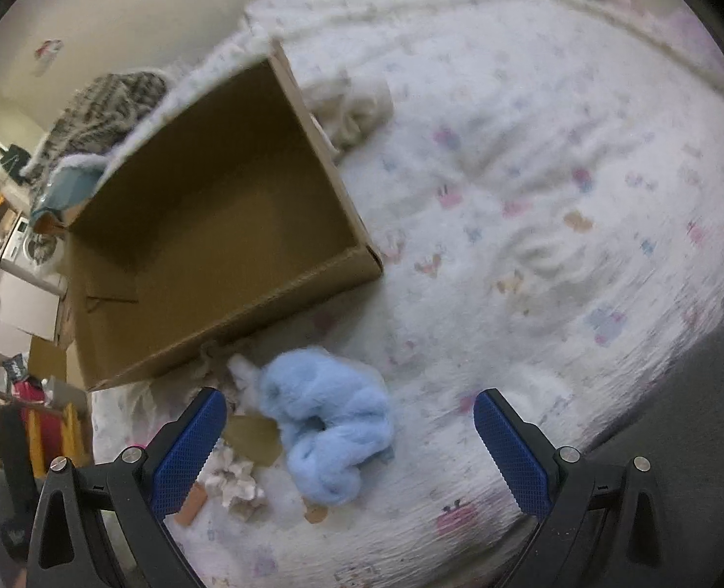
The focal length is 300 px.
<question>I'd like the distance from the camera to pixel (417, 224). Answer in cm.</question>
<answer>24.4 centimeters</answer>
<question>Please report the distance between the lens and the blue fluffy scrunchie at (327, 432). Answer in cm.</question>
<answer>14.8 centimeters</answer>
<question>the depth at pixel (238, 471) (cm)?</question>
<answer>18.4 centimeters</answer>
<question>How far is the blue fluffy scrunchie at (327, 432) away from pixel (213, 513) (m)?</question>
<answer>0.158 meters</answer>
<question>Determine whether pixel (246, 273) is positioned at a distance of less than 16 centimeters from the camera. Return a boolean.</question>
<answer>False</answer>
